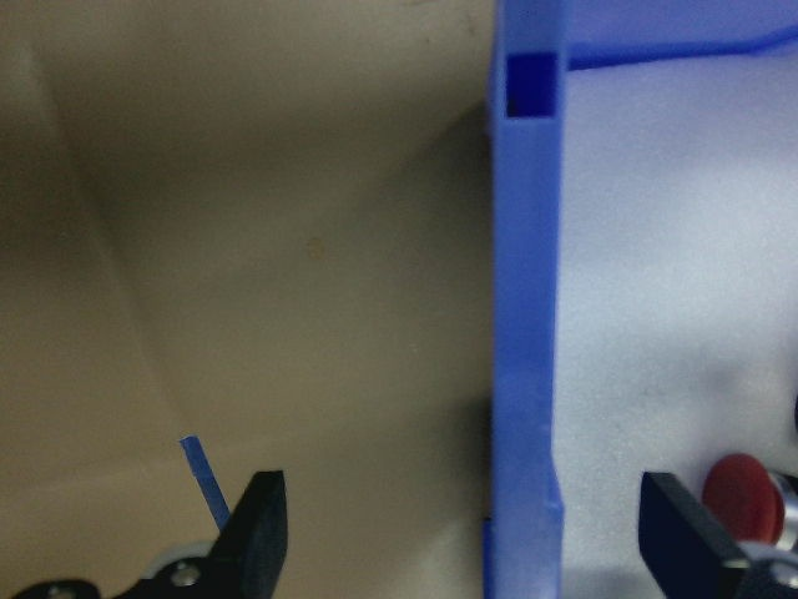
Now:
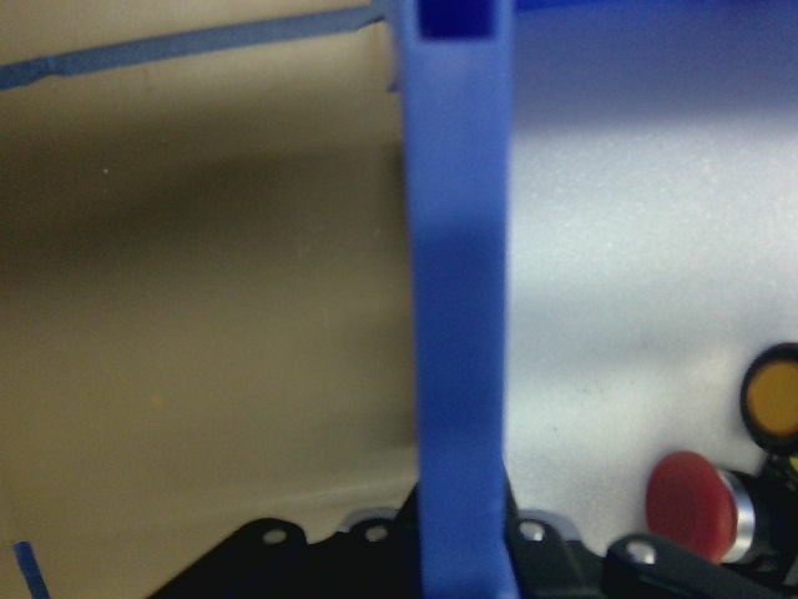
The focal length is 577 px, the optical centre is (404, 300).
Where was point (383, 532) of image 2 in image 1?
on the gripper
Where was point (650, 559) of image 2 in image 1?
on the gripper
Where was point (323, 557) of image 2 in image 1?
on the gripper
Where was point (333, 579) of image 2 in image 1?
on the gripper
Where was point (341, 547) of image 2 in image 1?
on the gripper
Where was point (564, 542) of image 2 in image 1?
on the gripper
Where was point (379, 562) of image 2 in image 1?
on the gripper
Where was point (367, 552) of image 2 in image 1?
on the gripper
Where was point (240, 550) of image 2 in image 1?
on the gripper
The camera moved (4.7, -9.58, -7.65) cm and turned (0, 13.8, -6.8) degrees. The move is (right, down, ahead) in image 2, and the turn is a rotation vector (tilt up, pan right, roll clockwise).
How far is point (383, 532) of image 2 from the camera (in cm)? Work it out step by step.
In image 1: it moves with the camera, so can't triangulate
Depth ≈ 11.3 cm
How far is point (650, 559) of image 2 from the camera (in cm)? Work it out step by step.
In image 1: it moves with the camera, so can't triangulate
Depth ≈ 10.1 cm
